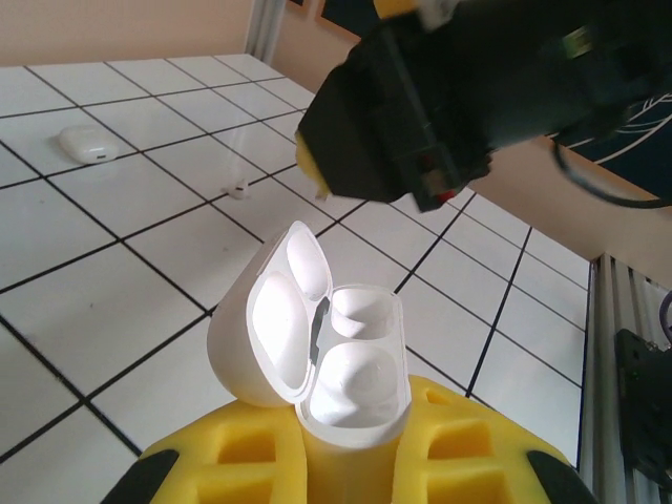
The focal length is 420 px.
Could you work out the distance between the lid at (263, 326) and the tiles at (126, 263) in cm?
Answer:
29.3
Could you work out the distance between pixel (518, 197) and the case at (356, 387) in cm?
Answer:
70.7
Could you work out the distance between pixel (114, 54) and pixel (623, 479) in cm?
Answer:
75.6
Could you work out the distance between pixel (434, 158) and pixel (330, 385) in cm?
Answer:
9.4
Could you work out the distance between pixel (40, 433) and pixel (245, 397) in cm?
Answer:
22.3
How far into the scene is the tiles at (126, 263), counting from the camera in cm?
Answer:
32.4
